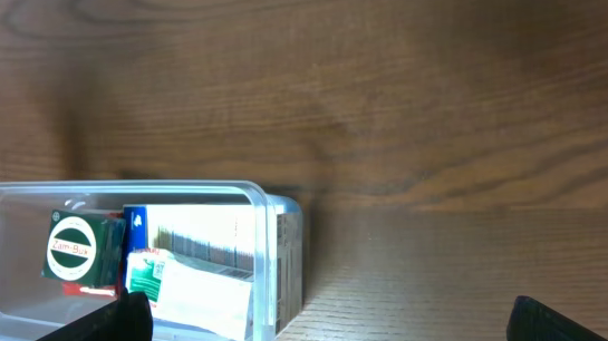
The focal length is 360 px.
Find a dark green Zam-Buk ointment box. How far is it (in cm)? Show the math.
Location: (83, 257)
Opposite edges: (48, 242), (120, 254)
Apparent size = √((120 - 48)² + (254 - 242)²) = 73 px
Real size ≈ 6.5 cm
Distance from the camera = focal length · real size / apparent size = 360 · 6.5 / 73 = 32.1 cm
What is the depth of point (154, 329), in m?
0.31
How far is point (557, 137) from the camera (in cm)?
26.9
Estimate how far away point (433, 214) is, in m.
0.29
